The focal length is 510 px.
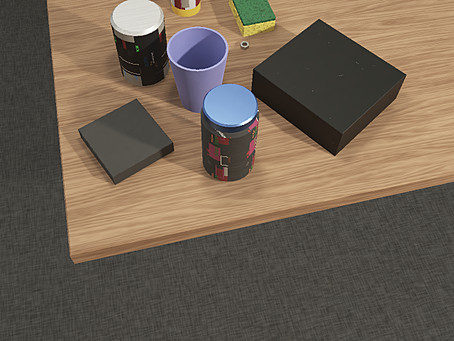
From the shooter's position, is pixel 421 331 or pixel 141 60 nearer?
pixel 141 60

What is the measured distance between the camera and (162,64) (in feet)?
2.508

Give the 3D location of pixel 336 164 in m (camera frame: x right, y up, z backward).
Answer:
(0.153, 0.008, -0.717)

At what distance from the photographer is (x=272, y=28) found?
33.34 inches

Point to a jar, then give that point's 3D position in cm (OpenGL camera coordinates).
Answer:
(229,131), at (0.3, 4.5, -60.2)

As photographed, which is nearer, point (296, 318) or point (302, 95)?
point (302, 95)

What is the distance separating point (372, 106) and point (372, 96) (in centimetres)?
1.8

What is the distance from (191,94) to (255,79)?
10.0cm

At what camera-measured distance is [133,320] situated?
141.3 centimetres

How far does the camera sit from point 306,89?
2.355ft

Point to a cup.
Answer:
[197, 56]

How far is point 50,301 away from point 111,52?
88.2 centimetres

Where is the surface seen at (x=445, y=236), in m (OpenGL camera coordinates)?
(0.664, -0.201, -1.562)

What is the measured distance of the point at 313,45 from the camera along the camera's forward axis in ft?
2.503

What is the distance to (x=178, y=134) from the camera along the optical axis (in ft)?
2.427

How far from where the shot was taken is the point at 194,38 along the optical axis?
2.369 feet

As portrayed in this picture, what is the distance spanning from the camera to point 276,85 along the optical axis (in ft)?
2.366

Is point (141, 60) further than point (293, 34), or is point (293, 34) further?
point (293, 34)

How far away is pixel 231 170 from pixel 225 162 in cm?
2.2
